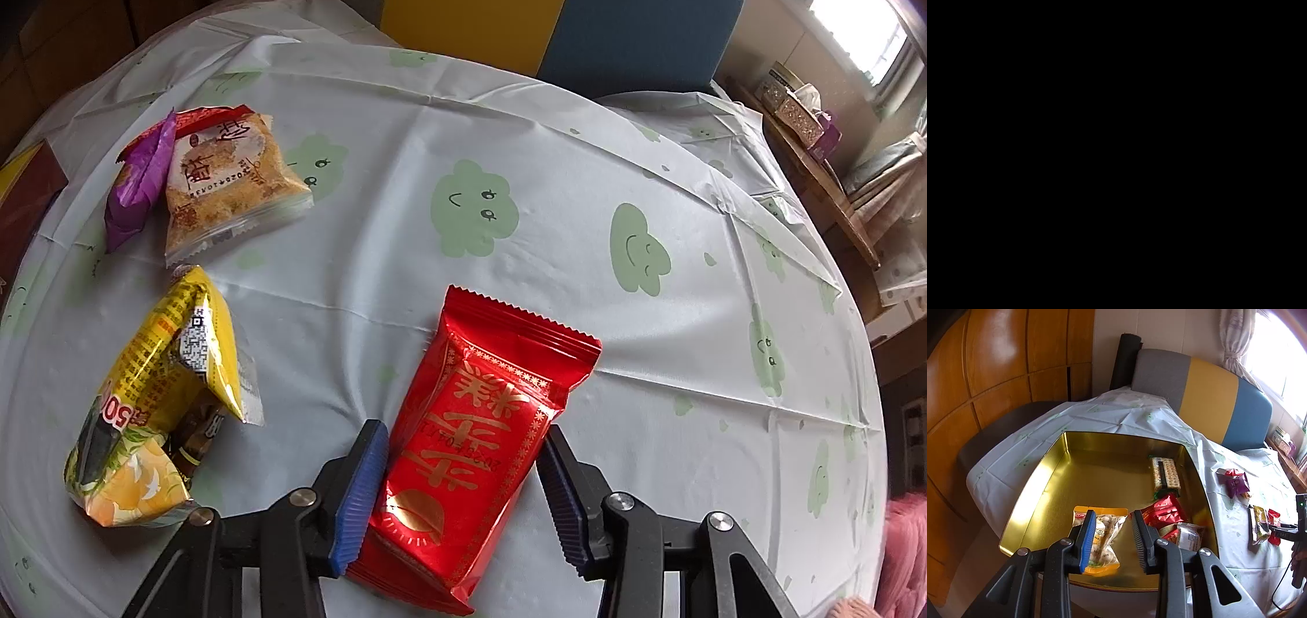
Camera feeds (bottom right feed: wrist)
Which of the two, the surface at (1026,364) or the surface at (1214,493), is further from the camera?
surface at (1026,364)
Need depth of the surface at (1175,516) from the camera. Measure in cm. Digits only.
18.5
Seen from the camera, which is farther off, the gold tin at (1041,489) or the nut bag at (1104,537)?
gold tin
Determine whether the surface at (1151,510) or the surface at (1186,513) is closer to the camera.
surface at (1151,510)
